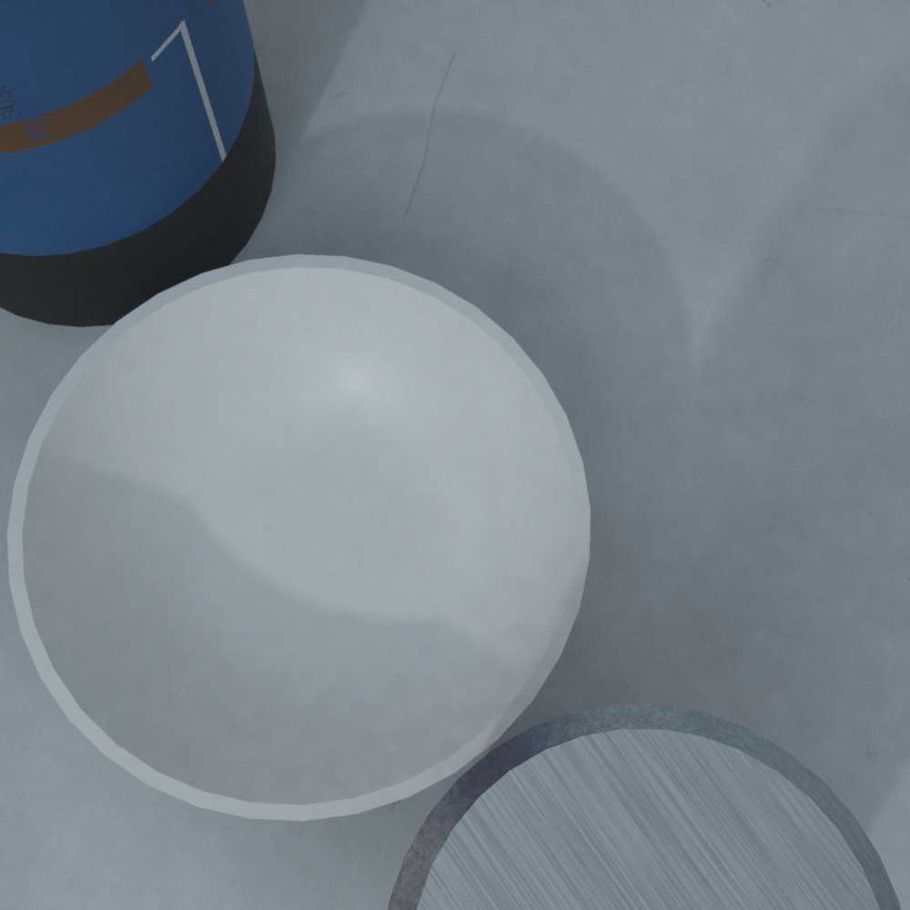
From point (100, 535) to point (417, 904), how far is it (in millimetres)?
142

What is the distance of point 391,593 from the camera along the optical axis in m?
0.32

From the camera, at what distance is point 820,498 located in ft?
1.09

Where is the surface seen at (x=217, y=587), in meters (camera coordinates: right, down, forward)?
(-0.053, 0.029, 0.322)

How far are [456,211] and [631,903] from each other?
7.70 inches

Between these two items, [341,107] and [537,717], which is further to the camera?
[341,107]

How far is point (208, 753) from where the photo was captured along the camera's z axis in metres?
0.30

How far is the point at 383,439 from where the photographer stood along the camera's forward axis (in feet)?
1.09

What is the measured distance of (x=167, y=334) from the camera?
12.43 inches

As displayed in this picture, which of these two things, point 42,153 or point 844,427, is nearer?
point 42,153

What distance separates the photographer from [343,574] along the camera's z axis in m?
0.32

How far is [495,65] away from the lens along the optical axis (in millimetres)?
365

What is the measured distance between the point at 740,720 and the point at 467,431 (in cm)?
8.7

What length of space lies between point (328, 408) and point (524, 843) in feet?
0.49

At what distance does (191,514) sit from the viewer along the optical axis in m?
0.33

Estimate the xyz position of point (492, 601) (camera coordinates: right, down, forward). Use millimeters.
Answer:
(8, 32, 314)

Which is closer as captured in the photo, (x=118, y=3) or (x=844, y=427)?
(x=118, y=3)
